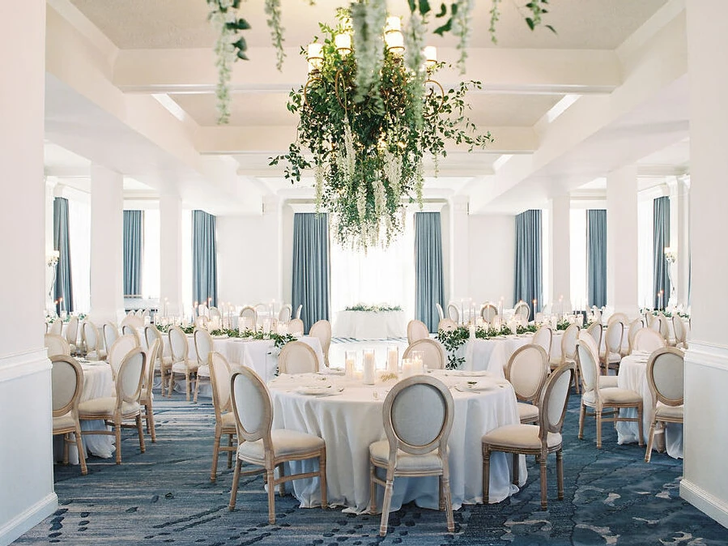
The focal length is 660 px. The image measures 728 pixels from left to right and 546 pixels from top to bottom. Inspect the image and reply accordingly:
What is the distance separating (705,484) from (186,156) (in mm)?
7782

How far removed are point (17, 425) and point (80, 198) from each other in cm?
1351

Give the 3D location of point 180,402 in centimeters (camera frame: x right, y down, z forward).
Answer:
(-247, 175, 891)

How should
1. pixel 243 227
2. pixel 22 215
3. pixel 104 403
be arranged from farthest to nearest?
pixel 243 227, pixel 104 403, pixel 22 215

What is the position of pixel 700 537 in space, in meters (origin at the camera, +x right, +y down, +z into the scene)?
(2.01, 1.58, 3.91)

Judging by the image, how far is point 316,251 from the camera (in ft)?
60.5

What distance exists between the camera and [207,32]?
19.8ft

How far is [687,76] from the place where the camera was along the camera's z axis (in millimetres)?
5528

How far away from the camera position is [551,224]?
13.1 metres

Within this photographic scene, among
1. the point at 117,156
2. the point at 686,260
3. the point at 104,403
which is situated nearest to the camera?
the point at 104,403

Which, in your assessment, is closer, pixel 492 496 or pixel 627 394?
pixel 492 496

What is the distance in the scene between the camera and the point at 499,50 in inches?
253

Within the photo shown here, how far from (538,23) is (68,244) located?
52.0 ft

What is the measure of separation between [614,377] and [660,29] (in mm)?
3594

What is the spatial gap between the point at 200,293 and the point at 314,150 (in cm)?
1379

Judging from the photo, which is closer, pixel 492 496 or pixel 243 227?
pixel 492 496

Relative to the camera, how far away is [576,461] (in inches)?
226

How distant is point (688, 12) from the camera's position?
454 centimetres

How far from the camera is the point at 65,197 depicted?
615 inches

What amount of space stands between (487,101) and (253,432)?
568 centimetres

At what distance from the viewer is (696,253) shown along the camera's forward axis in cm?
450

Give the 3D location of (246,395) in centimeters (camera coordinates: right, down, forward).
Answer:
(-78, 81, 437)
